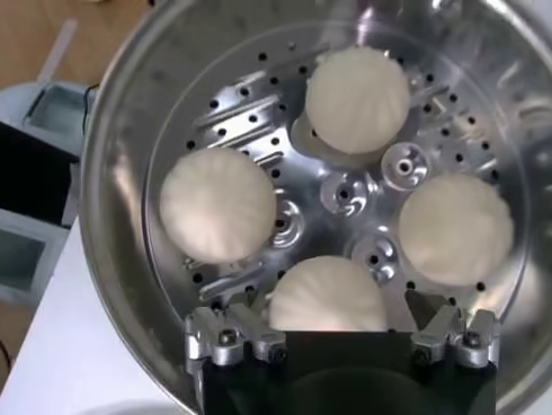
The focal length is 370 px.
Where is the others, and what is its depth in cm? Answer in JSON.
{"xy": [358, 97], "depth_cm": 24.7}
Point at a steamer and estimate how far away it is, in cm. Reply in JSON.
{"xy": [113, 147], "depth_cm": 21.2}
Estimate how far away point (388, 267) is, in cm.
26.6
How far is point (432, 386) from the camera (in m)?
0.134
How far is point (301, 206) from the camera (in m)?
0.271
